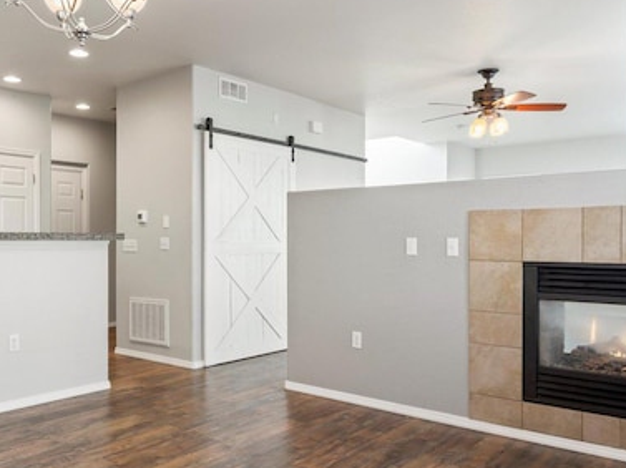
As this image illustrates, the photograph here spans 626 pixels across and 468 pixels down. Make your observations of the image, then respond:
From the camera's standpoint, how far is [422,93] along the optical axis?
7212 mm

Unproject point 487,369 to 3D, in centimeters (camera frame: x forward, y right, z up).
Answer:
(394, 108, -85)

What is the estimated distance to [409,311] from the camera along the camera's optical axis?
4.26 m

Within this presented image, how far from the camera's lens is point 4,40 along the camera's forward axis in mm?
4602

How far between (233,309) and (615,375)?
3.40m

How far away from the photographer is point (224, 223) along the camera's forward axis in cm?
585

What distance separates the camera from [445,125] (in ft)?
30.0

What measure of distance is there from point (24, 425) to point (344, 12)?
361 centimetres

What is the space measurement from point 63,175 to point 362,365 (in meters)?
5.04

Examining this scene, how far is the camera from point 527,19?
4.80 m

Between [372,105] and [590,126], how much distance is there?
388 centimetres

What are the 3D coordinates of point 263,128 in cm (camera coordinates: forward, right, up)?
(640, -55, 112)

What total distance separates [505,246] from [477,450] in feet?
4.03

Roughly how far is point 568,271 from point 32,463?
10.5ft

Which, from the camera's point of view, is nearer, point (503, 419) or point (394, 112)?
point (503, 419)

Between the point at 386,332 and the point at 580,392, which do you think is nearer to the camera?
the point at 580,392

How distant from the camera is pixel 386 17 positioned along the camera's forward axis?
15.1ft

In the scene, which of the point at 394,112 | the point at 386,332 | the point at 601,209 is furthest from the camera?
the point at 394,112

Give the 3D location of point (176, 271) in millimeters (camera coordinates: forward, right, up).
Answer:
(5623, -1311, -359)

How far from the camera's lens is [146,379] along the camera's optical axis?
4.99 metres

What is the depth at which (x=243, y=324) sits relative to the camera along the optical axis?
19.8 ft

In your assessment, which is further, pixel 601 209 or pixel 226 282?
pixel 226 282

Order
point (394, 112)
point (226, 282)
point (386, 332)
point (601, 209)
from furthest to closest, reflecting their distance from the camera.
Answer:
point (394, 112) → point (226, 282) → point (386, 332) → point (601, 209)
